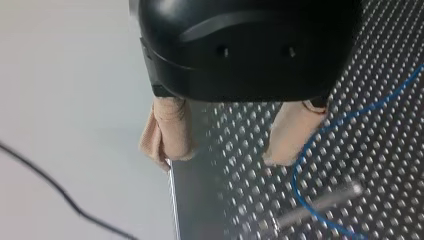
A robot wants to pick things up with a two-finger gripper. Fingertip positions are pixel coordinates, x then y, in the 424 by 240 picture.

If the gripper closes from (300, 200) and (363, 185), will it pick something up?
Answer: Yes

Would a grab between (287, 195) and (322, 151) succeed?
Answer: No

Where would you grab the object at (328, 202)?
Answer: [[324, 181], [346, 217]]

